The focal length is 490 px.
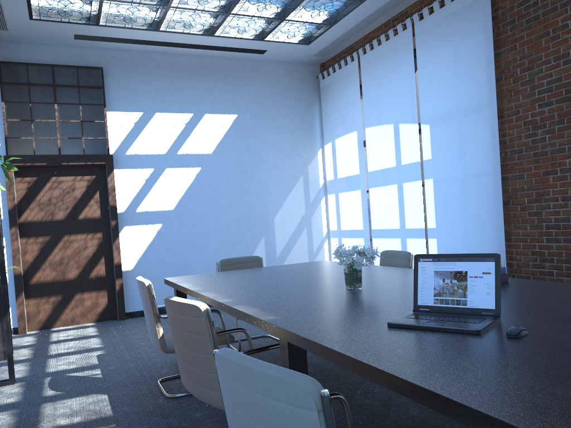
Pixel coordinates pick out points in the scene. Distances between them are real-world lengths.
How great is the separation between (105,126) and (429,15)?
183 inches

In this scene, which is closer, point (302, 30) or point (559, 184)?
point (559, 184)

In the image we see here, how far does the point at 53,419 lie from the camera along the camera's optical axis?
350 cm

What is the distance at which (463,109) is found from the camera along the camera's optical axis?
5.66m

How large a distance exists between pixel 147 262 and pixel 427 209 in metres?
4.15

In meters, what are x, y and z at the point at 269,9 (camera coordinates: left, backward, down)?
(0.21, -6.36, -2.88)

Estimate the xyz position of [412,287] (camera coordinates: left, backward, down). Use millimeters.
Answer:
(-807, -3142, 344)

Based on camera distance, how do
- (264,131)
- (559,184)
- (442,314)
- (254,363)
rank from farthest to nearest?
(264,131) → (559,184) → (442,314) → (254,363)

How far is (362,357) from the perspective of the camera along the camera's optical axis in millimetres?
1682

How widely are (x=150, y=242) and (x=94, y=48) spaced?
295 centimetres

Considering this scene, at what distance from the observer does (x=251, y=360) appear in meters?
1.34

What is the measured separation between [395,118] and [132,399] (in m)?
4.93

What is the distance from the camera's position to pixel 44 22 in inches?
245

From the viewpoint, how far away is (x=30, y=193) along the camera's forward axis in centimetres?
690

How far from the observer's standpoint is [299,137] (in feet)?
28.1

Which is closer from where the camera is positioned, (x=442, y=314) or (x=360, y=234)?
(x=442, y=314)

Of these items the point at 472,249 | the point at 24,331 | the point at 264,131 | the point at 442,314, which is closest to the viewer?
the point at 442,314

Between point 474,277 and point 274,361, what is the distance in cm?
276

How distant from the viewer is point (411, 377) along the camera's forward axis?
1443mm

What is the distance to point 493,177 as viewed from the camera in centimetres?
533

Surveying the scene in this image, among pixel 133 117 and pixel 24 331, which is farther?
pixel 133 117

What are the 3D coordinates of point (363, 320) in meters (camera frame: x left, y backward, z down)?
(-0.36, -2.27, 0.40)

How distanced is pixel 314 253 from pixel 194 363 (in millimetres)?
6176
